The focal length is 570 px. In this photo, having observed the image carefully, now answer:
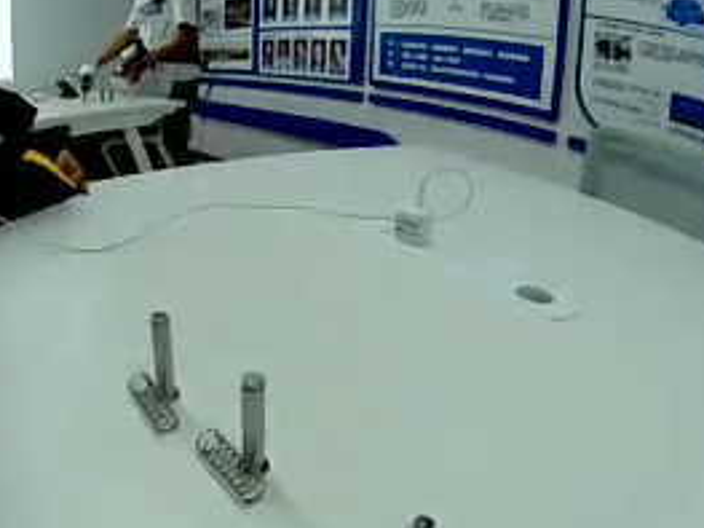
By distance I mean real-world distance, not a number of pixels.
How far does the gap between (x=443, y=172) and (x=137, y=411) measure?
867 millimetres

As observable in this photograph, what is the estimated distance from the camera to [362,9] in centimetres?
300.2

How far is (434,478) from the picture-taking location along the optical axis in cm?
29.0

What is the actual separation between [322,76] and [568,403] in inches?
129.24

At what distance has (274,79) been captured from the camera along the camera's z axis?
148.04 inches

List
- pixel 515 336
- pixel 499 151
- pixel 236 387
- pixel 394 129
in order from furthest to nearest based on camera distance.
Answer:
pixel 394 129 > pixel 499 151 > pixel 515 336 > pixel 236 387

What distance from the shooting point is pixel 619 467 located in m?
0.309

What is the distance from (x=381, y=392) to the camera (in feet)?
1.202

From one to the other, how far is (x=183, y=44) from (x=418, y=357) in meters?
2.651

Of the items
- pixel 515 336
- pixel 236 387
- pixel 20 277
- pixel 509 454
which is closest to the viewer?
pixel 509 454

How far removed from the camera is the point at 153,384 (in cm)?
33.9

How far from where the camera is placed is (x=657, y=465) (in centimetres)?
31.2

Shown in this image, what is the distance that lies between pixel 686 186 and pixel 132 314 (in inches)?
40.43

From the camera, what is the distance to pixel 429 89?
2786 millimetres

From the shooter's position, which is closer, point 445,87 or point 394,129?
point 445,87

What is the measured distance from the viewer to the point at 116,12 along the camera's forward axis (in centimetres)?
421.7

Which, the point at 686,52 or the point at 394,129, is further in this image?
the point at 394,129

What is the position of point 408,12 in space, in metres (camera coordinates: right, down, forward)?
(0.320, -1.331, 2.761)

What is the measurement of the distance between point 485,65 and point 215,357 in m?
2.447

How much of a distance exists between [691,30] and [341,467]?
217.9 centimetres

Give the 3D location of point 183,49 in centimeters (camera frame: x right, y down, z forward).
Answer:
(-81.2, -111.6, 264.2)

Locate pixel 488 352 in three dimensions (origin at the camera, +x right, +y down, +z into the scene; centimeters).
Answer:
(10.8, 6.6, 43.1)

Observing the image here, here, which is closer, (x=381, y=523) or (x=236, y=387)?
(x=381, y=523)
